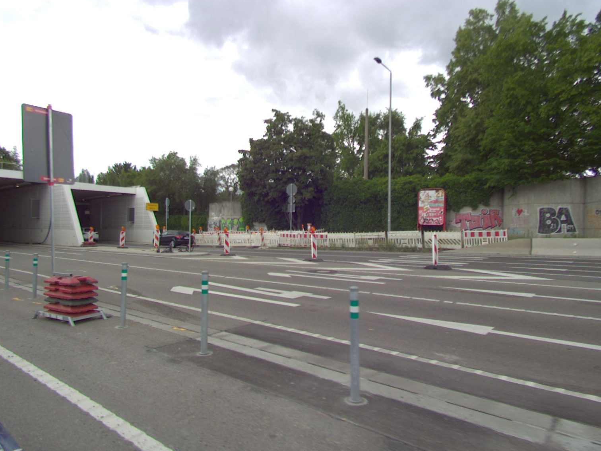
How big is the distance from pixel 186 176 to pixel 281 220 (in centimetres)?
2209

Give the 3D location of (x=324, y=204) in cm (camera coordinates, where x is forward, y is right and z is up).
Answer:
(3462, 215, 180)

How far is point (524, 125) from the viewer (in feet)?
78.2

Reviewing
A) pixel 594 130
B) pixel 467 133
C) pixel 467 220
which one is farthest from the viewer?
pixel 467 133

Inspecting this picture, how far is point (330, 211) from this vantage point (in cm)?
3455

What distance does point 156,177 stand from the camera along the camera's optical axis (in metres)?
56.0

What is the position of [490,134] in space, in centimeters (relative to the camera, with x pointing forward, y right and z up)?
(2727, 1301, 609)

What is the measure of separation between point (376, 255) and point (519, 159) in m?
12.9

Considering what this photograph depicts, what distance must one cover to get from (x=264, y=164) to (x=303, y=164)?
3.16 meters

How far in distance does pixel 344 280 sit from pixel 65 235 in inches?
1119

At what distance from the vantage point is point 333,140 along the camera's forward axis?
1446 inches

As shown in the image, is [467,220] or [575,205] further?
[467,220]

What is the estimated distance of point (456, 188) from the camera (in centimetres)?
2869

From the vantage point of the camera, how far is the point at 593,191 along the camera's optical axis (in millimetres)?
23317

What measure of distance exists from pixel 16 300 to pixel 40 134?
12.1 feet

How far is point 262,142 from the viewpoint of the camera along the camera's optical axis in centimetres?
3278

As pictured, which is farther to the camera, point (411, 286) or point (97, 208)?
point (97, 208)

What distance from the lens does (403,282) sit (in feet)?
34.5

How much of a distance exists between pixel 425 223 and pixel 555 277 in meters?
18.7

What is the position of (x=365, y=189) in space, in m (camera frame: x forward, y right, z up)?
(32.77, 5.37, 2.94)

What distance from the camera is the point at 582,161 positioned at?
2392 centimetres

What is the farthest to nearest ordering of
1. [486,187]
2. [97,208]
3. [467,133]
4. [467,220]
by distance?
[97,208] → [467,133] → [467,220] → [486,187]

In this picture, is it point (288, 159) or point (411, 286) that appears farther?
point (288, 159)
